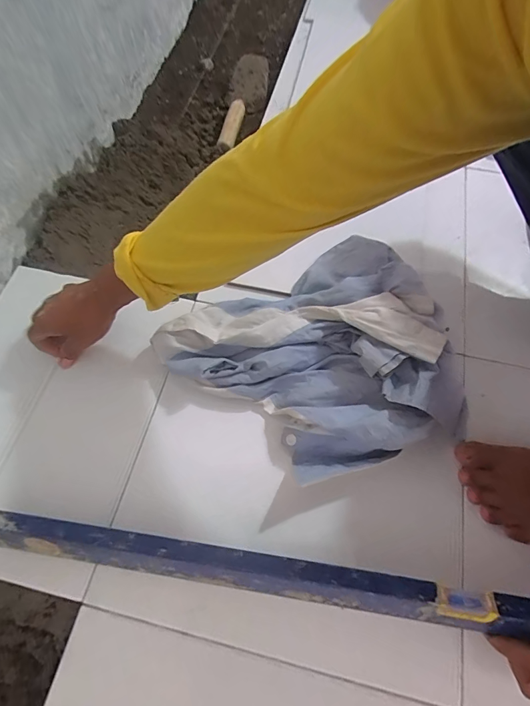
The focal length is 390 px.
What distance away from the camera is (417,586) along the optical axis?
1.174 ft

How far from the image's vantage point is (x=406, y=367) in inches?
18.14

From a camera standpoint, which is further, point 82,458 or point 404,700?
point 82,458

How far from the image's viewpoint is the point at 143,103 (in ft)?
2.803

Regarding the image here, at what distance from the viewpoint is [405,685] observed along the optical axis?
384 mm

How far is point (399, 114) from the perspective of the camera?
23.0 centimetres

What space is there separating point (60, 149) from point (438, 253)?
662 mm

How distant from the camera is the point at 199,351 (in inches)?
20.33

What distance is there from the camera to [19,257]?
61.1 centimetres

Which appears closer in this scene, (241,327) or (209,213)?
(209,213)

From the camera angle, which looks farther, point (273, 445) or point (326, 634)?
point (273, 445)

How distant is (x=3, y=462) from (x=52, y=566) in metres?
0.143

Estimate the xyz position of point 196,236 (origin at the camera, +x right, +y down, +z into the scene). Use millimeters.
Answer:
(-64, -110, 363)

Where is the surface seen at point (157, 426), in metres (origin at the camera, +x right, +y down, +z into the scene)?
(-0.138, 0.094, 0.498)

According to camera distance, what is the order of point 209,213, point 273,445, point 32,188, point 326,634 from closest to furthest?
point 209,213, point 326,634, point 273,445, point 32,188

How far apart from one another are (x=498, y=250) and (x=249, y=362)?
1.595ft

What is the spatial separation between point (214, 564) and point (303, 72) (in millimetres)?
976

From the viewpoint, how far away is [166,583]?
0.423 meters

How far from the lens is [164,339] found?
1.658ft

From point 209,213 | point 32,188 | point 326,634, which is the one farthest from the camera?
point 32,188

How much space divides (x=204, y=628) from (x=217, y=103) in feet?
3.120

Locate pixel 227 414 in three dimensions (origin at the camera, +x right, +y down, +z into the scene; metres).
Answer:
(-0.049, 0.081, 0.508)

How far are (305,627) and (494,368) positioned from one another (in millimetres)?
415
